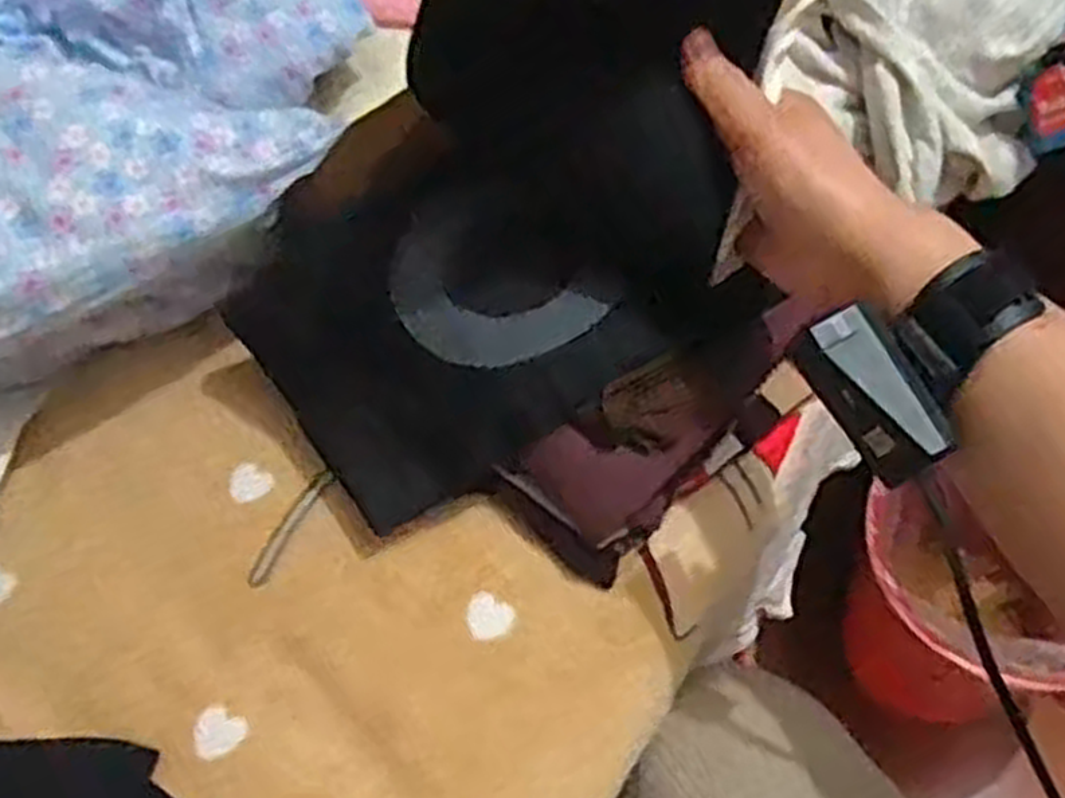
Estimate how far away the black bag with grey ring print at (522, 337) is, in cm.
51.3
